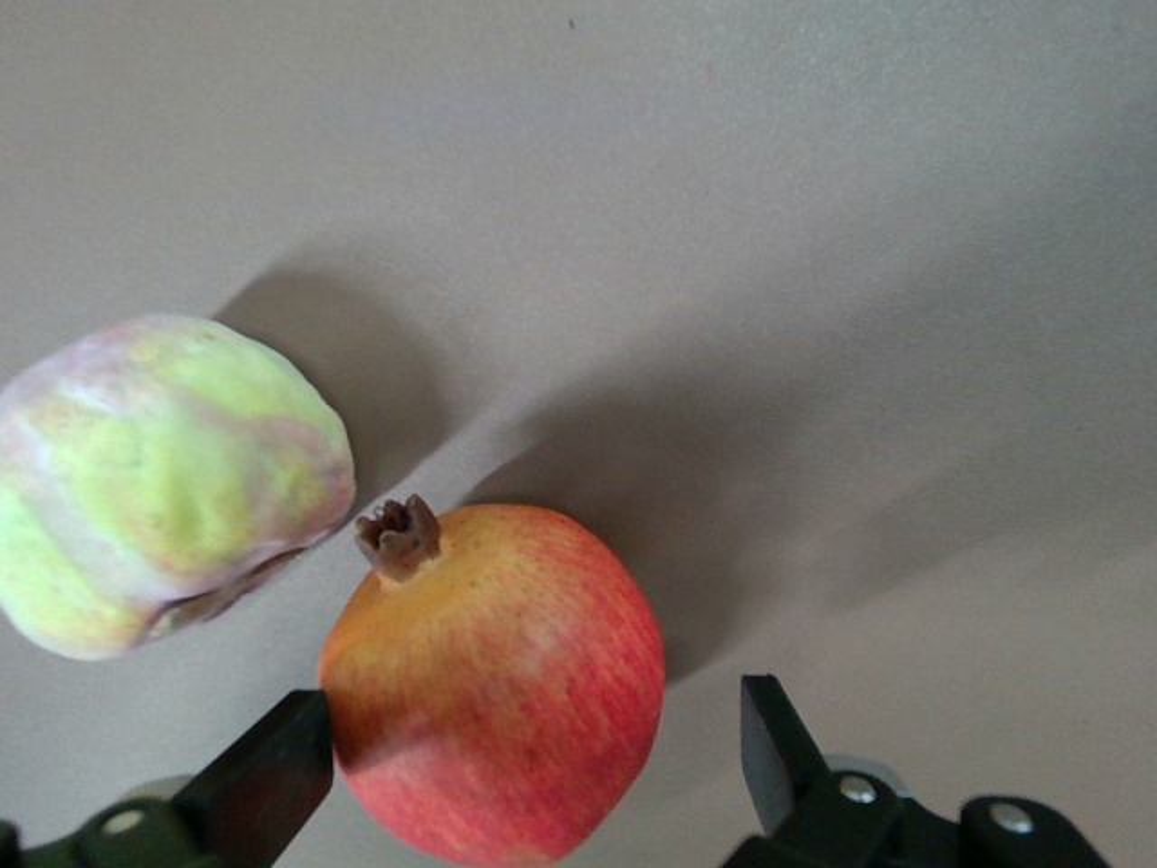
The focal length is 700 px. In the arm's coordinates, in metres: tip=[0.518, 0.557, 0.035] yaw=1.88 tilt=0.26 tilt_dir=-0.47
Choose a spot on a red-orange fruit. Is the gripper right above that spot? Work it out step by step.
Red-orange fruit: at (492, 680)
Going straight down, the gripper lands at: (537, 691)
Error right in the image ~ -0.001 m
Error up in the image ~ 0.023 m
Image right, in the arm's axes = (cos(yaw), sin(yaw)) = (cos(1.88), sin(1.88)) = (-0.304, 0.953)
Image up, in the arm's axes = (-sin(yaw), cos(yaw)) = (-0.953, -0.304)
Move = error right * image right + error up * image up = -0.001 * (-0.304, 0.953) + 0.023 * (-0.953, -0.304) = (-0.022, -0.008) m
Goal = tip + move = (0.518, 0.557) + (-0.022, -0.008) = (0.496, 0.549) m
Length of the move = sqrt((-0.022)**2 + (-0.008)**2) = 0.023 m
Lined up (within 0.02 m)? 0.023 >= 0.02, so no
